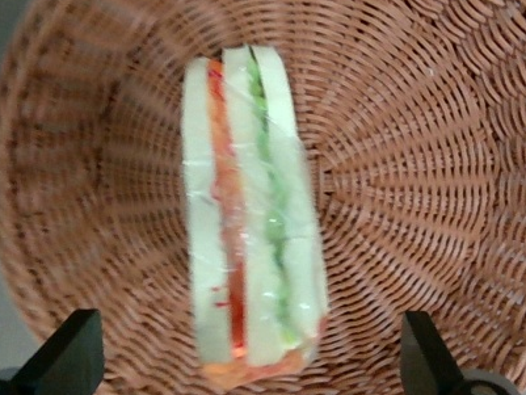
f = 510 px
Input: To get the reddish-brown wicker basket near (461, 135) more centred, should the arm rotate the camera a bit right?
Output: Yes
Input: Which side border of the image, right or left, has less space between it and the reddish-brown wicker basket near (461, 135)?
Output: Right
